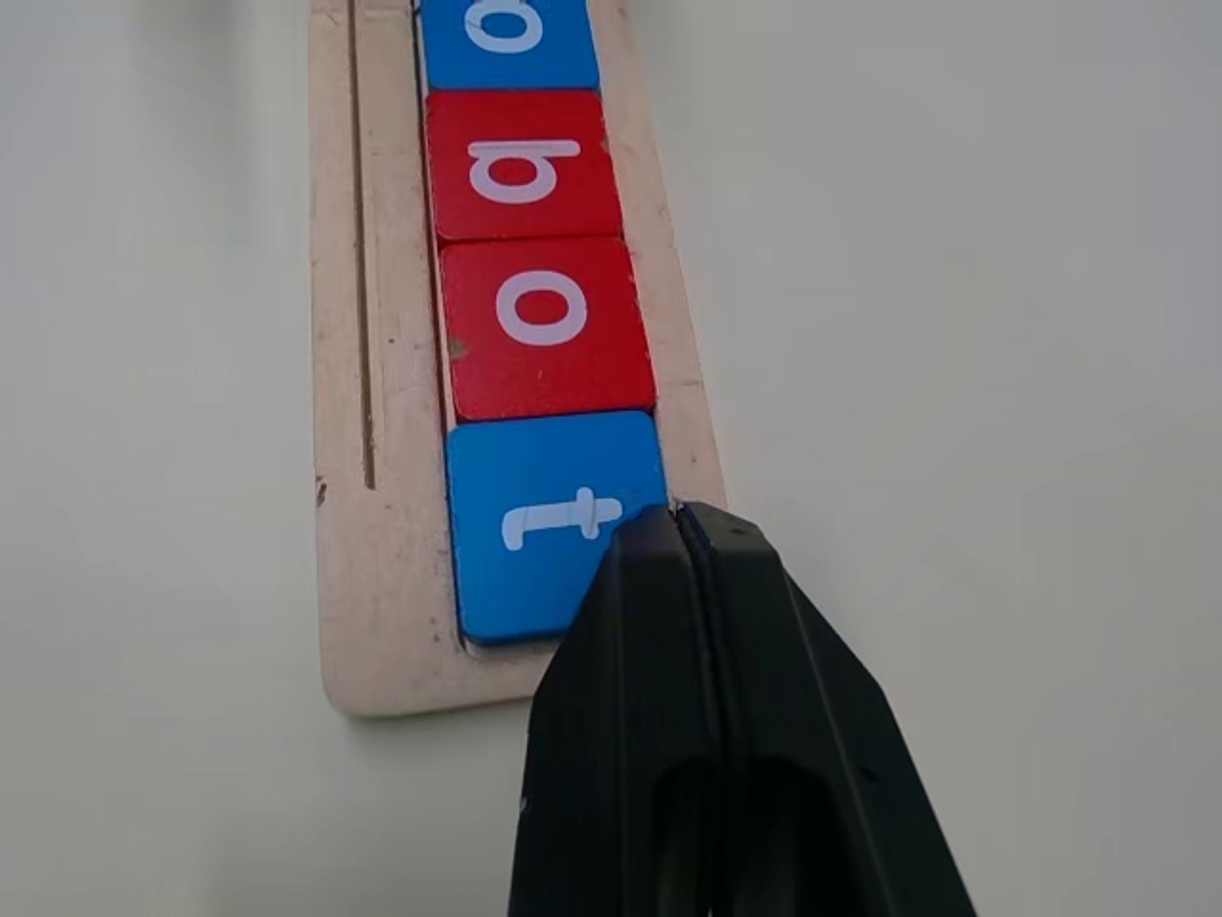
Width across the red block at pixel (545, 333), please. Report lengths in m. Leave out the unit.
0.029
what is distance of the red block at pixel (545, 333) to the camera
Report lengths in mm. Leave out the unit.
110
